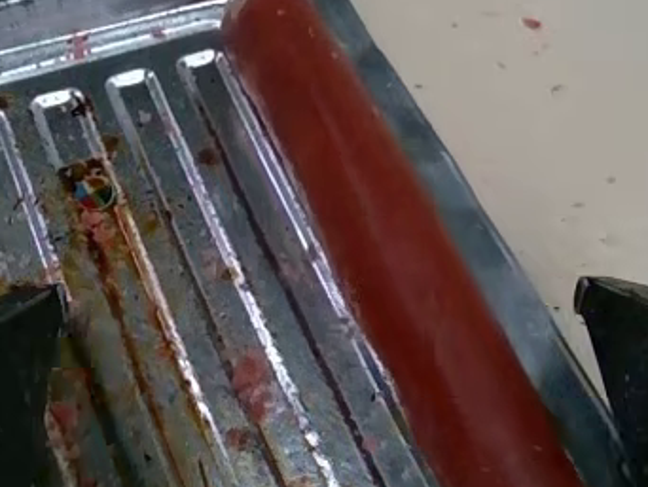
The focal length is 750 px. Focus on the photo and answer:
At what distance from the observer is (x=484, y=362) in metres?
0.104

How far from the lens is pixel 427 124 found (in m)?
0.131

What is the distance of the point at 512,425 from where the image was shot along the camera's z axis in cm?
10.1

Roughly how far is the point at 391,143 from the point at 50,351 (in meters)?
0.059

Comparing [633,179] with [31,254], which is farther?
[633,179]

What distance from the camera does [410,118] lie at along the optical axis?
12.9 centimetres

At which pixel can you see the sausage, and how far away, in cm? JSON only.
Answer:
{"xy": [391, 275], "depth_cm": 10.9}

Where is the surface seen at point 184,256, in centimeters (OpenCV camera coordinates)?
(-2.2, 0.2, 11.5)

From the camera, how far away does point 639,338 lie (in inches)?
3.59

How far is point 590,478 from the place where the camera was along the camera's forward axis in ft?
0.344

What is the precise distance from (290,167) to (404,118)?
0.022 meters

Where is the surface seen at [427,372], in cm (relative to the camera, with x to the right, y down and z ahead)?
(1.4, 1.8, 10.5)

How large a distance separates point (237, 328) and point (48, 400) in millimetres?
28

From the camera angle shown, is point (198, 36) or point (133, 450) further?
point (198, 36)

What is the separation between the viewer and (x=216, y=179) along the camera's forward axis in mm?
121

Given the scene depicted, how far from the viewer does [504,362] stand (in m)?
0.105

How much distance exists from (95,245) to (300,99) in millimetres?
39

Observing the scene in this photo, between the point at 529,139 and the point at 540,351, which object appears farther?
the point at 529,139
